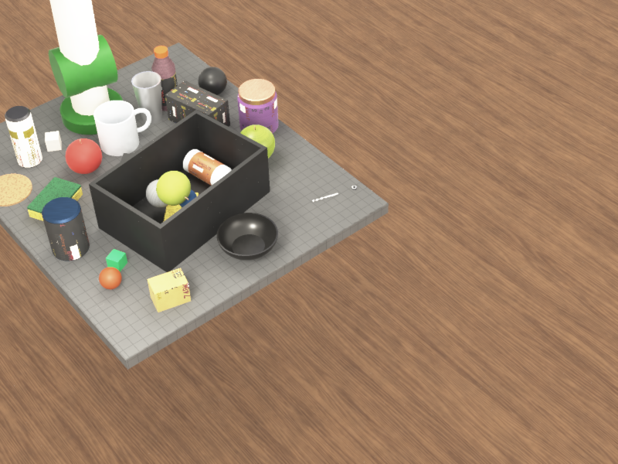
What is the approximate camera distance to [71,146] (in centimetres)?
219.6

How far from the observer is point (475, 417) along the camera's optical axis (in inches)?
109.79

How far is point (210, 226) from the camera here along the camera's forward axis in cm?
206.3

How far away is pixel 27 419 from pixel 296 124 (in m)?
1.446

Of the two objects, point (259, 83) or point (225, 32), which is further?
point (225, 32)

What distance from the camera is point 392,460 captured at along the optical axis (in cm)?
270.0

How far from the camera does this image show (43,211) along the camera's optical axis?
199.0 centimetres

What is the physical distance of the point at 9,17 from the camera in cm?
423.5

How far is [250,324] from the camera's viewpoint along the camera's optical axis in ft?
9.973

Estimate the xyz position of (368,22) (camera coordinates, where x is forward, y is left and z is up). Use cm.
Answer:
(415.1, -23.6, 83.4)

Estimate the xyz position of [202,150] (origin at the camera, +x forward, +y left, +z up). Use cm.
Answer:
(224.6, 22.9, 17.6)

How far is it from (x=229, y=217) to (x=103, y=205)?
0.824 feet

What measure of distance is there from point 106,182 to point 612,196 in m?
1.936

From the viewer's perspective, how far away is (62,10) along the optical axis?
6.956ft

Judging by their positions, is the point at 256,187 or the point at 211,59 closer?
the point at 256,187

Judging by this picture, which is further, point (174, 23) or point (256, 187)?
point (174, 23)

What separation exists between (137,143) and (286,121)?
1469 mm
